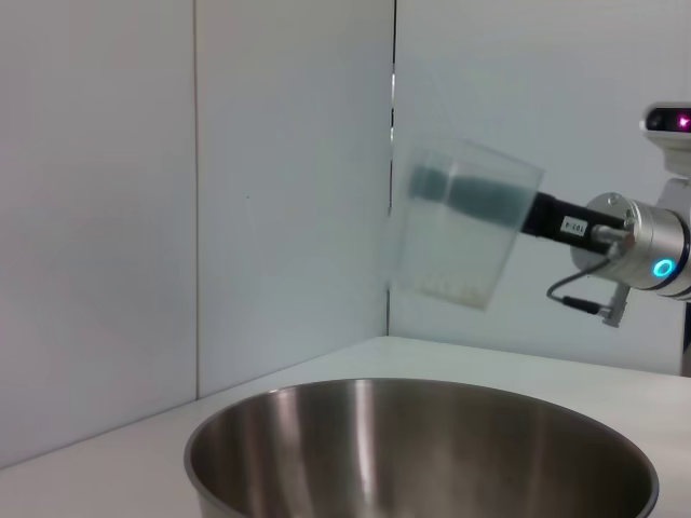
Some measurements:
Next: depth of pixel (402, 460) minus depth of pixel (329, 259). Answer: Looks like -44.6 centimetres.
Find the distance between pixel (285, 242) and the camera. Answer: Looks like 77.0 centimetres.
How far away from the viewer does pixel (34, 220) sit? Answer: About 50.3 centimetres.
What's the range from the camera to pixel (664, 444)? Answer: Depth: 56.5 centimetres.
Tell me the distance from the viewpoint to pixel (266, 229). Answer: I'd say 73.9 centimetres.
